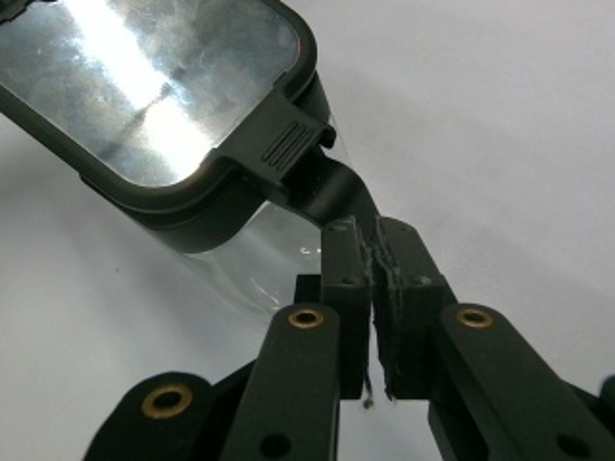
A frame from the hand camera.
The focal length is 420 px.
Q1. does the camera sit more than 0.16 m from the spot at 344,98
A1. Yes.

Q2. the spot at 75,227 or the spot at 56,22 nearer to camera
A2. The spot at 56,22.

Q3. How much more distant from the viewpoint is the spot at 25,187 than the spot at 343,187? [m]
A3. 0.216 m.

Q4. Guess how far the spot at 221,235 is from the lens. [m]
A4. 0.121 m.

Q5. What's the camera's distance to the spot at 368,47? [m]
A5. 0.266 m.

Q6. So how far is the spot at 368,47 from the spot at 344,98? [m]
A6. 0.048 m.

